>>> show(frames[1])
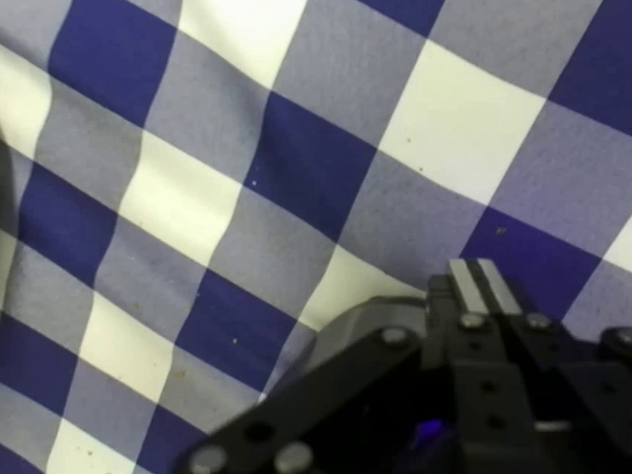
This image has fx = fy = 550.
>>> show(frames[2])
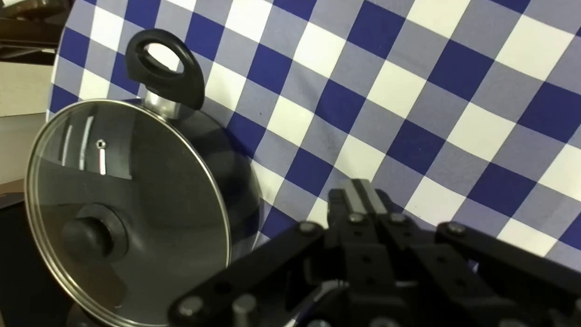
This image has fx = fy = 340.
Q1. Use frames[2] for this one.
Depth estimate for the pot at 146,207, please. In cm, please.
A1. Seen from the camera, the pot at 146,207 lies at a depth of 33.4 cm.

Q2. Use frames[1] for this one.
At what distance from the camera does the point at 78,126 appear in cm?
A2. The camera depth at the point at 78,126 is 23.8 cm.

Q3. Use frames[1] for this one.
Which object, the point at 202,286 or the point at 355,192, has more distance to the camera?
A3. As for the point at 202,286 and the point at 355,192, the farther away is the point at 202,286.

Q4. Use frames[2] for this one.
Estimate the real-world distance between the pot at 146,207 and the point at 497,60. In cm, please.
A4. Measured in 3D, the distance from the pot at 146,207 to the point at 497,60 is 35.6 cm.

